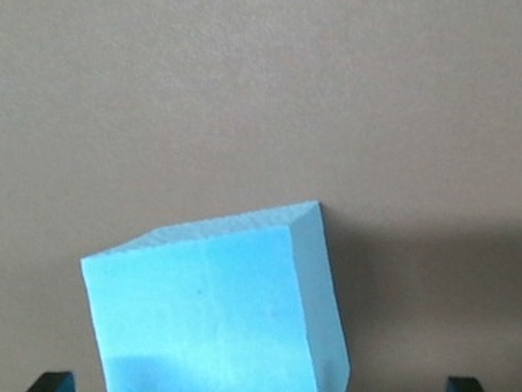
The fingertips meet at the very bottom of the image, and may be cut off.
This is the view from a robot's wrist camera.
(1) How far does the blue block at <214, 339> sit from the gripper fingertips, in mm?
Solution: 23
